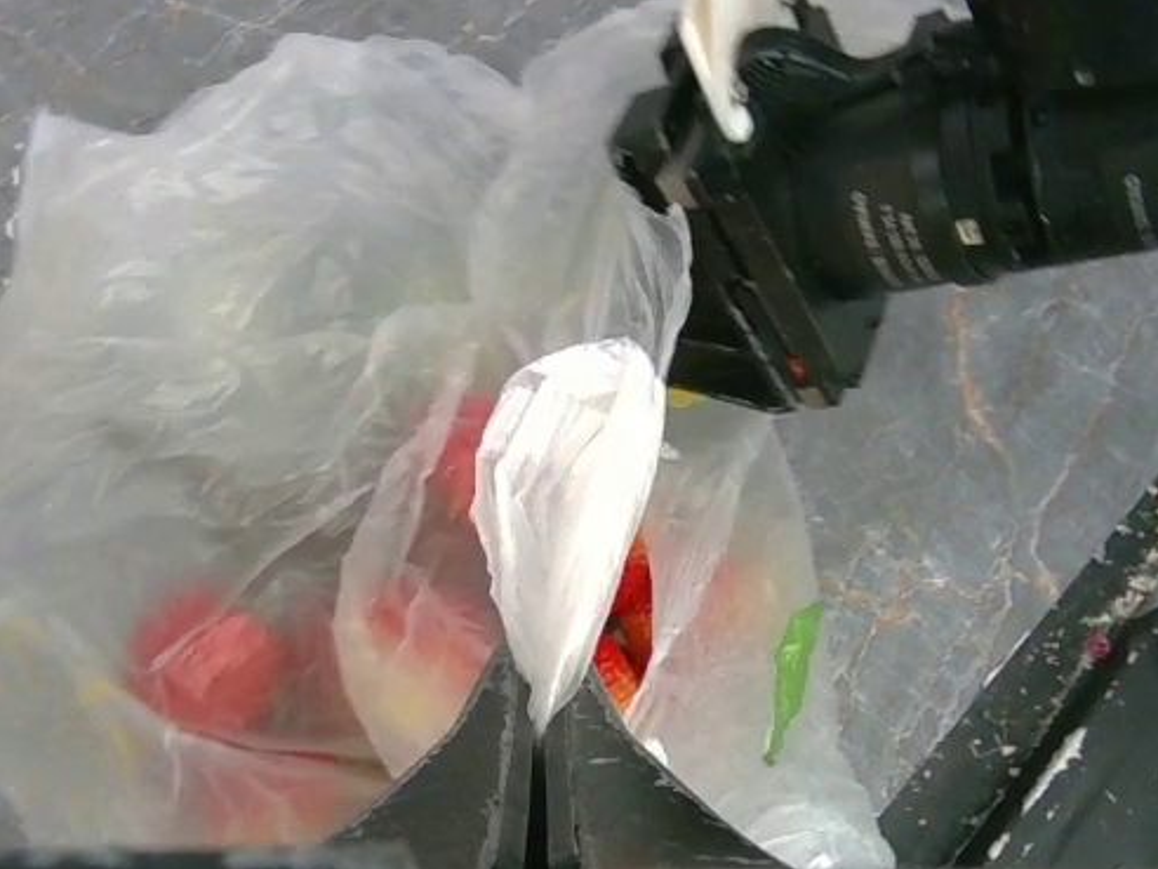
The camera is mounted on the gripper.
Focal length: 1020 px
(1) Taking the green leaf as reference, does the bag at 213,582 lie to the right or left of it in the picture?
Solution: left
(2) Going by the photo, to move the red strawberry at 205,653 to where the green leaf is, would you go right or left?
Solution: right
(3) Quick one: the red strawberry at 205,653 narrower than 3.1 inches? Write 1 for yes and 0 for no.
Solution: 1
